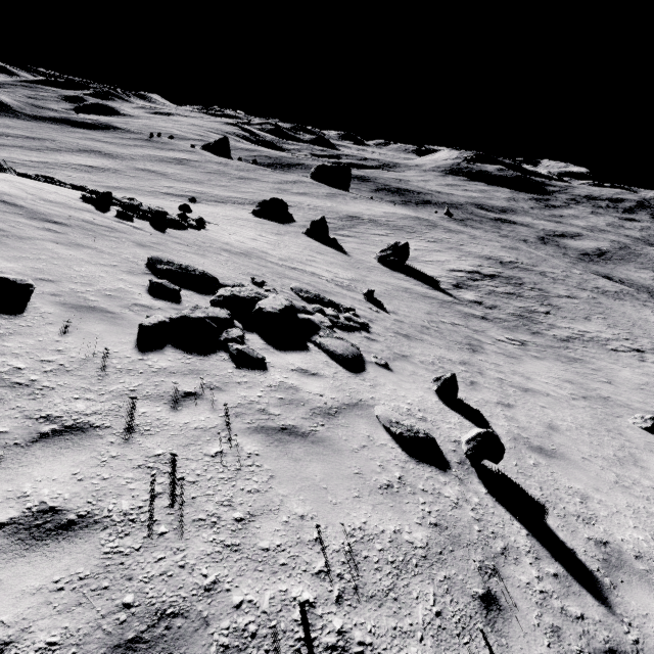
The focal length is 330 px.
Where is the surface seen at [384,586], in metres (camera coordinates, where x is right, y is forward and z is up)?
(0.53, 3.02, -2.40)

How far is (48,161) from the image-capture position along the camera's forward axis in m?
50.2

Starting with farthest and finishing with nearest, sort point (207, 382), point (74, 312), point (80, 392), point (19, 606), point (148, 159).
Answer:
point (148, 159), point (74, 312), point (207, 382), point (80, 392), point (19, 606)

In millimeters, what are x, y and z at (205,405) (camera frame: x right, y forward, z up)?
(-1633, 4410, -1054)

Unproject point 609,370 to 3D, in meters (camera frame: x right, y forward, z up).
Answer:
(14.53, 16.81, -2.23)

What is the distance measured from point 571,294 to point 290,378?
3519 centimetres

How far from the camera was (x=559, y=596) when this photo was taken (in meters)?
3.71

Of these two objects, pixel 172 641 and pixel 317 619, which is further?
pixel 317 619

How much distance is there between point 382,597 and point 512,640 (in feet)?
4.33

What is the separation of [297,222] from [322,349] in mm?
35175

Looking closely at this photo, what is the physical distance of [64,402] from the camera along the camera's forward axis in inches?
144

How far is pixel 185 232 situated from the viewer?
15219 mm

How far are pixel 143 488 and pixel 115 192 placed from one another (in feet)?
147

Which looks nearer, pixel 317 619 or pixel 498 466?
pixel 317 619

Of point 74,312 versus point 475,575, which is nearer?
point 475,575

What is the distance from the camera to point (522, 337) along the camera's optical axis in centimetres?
1823

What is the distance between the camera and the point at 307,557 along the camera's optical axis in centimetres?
298

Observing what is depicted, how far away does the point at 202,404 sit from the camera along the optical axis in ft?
14.5

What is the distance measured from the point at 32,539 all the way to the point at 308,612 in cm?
213

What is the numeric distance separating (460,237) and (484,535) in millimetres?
51061

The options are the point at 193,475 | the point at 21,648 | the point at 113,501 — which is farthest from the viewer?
the point at 193,475

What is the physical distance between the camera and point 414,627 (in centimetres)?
279

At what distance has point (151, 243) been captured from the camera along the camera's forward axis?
1117 cm
